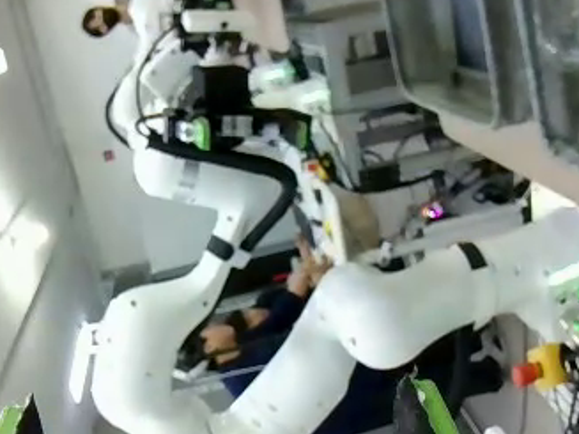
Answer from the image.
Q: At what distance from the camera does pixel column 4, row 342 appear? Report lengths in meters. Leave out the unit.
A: 3.247
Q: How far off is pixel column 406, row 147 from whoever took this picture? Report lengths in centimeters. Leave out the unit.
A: 238.3
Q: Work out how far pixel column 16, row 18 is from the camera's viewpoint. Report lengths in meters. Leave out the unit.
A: 5.198
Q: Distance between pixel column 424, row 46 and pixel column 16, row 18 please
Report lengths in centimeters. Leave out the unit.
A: 526.7
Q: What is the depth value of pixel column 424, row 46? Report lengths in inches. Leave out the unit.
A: 34.0
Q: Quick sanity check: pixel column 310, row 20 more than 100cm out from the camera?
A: Yes.
